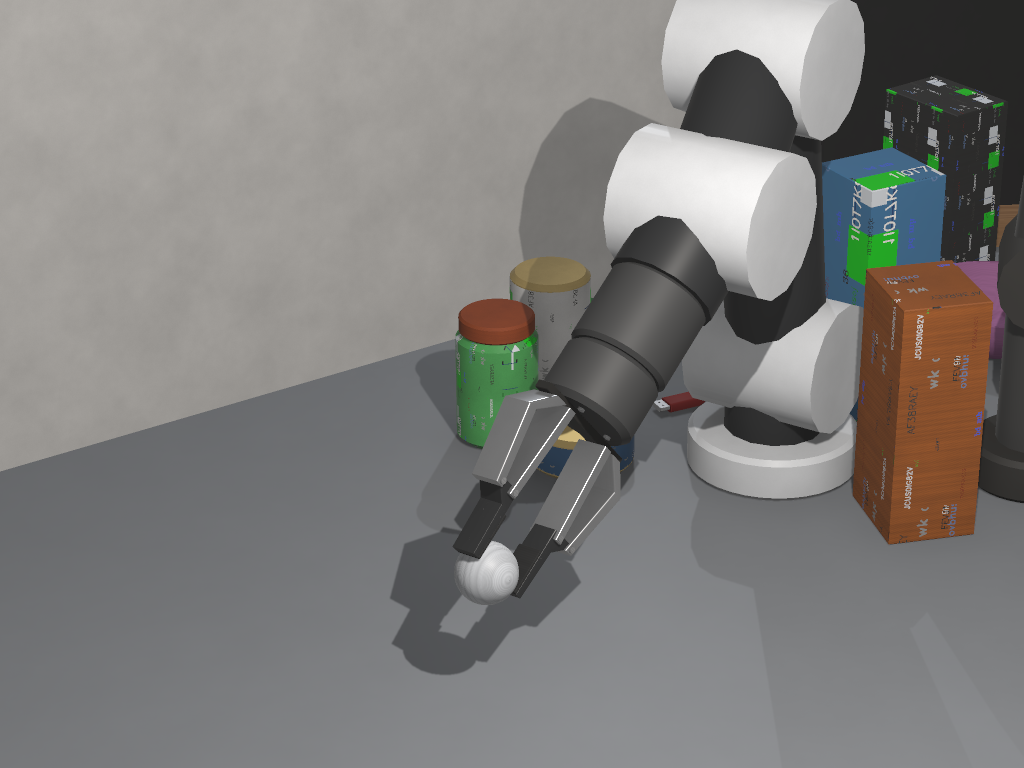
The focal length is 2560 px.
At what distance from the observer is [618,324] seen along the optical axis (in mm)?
1707

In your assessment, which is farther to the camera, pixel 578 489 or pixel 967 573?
pixel 967 573

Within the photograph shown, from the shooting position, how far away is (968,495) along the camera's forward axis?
6.280 ft

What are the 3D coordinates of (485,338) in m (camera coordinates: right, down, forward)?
(-0.021, -0.036, 2.012)

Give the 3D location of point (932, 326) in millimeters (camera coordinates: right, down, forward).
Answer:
(303, -41, 1843)

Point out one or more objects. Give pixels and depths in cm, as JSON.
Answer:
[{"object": "ball", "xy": [487, 575], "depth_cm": 166.5}, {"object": "plug", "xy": [677, 402], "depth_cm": 211.7}]

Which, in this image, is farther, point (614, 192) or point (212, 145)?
point (212, 145)

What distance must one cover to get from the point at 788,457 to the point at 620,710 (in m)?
0.331

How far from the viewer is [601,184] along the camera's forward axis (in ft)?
8.854

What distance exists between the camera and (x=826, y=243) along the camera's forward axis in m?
2.069

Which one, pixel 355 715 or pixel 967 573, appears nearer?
pixel 355 715

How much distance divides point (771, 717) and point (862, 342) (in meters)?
0.346

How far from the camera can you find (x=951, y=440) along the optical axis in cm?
188.9

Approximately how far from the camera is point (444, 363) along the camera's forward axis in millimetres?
2205

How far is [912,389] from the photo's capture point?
1.863 meters

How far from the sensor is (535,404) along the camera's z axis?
1.673 meters

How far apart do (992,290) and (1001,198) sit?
5.864 feet

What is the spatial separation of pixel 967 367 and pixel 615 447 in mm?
293
